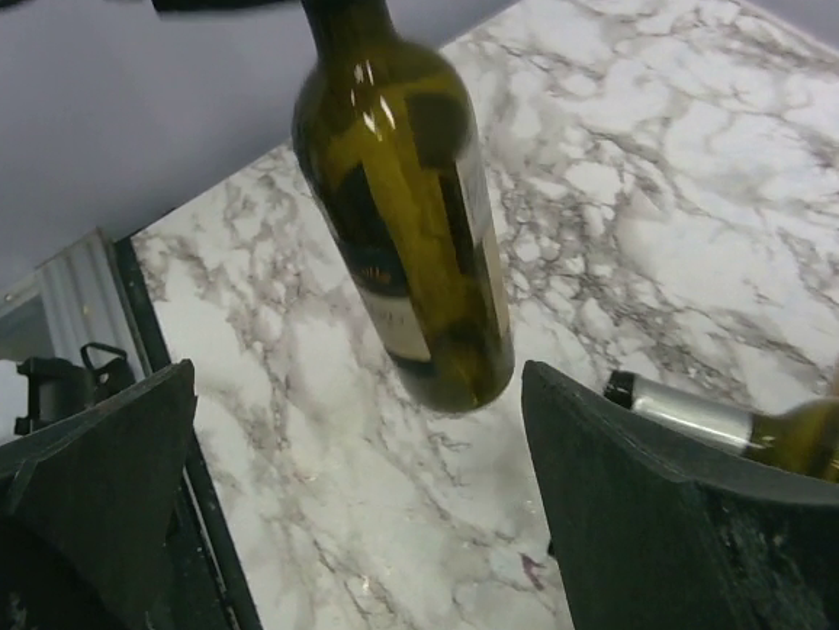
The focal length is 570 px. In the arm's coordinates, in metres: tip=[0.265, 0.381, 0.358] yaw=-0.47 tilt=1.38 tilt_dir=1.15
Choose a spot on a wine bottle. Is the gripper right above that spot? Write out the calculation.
Wine bottle: at (385, 137)
Spot straight below the gripper: (482, 533)
Error right in the picture ~ 0.007 m, after correcting for the viewing angle (in raw pixels, the point is left of the landing spot)
Error up in the picture ~ 0.092 m
Picture right, in the arm's axes = (cos(yaw), sin(yaw)) = (cos(-0.47), sin(-0.47)) = (0.892, -0.453)
Picture up, in the arm's axes = (-sin(yaw), cos(yaw)) = (0.453, 0.892)
Move = error right * picture right + error up * picture up = 0.007 * (0.892, -0.453) + 0.092 * (0.453, 0.892) = (0.048, 0.079) m
New position = tip + move = (0.265, 0.381) + (0.048, 0.079) = (0.313, 0.460) m
Distance to move = sqrt(0.048**2 + 0.079**2) = 0.092 m
Lined up (within 0.02 m)? 0.092 >= 0.02, so no
